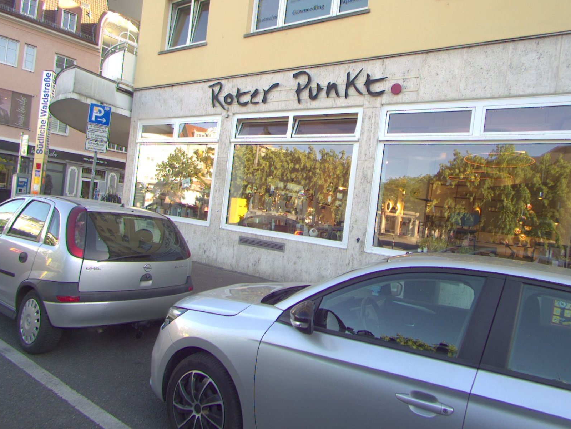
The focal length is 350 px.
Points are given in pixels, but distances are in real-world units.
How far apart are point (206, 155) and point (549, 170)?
520 inches

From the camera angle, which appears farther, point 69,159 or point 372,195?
point 69,159

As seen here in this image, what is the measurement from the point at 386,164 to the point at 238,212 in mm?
3809

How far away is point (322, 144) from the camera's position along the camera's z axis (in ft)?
23.0

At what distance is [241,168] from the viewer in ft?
28.6

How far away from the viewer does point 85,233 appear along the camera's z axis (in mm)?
3528

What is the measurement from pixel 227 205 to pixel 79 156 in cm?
2142

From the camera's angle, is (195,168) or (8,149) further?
(8,149)

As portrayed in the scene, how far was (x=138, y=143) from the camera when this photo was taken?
1039 cm

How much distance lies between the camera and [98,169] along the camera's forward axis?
2604cm

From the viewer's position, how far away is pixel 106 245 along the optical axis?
12.6 feet

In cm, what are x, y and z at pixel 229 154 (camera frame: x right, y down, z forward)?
(-131, -136, 840)

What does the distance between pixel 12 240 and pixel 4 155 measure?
2457 centimetres

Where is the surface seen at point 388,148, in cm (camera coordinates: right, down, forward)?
(197, -121, 667)

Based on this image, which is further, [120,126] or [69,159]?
[69,159]

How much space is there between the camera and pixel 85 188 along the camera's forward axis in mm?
29617

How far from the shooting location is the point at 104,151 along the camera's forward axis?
7.88 m

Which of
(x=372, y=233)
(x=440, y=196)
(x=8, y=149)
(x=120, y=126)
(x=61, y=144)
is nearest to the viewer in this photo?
(x=372, y=233)

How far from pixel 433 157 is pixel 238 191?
6457 millimetres

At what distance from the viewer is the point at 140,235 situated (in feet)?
12.6

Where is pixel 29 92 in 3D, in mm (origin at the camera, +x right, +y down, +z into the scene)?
(-16190, -7410, 23552)

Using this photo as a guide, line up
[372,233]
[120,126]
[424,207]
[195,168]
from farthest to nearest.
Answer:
[195,168] > [120,126] > [424,207] > [372,233]

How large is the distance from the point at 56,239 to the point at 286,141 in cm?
483
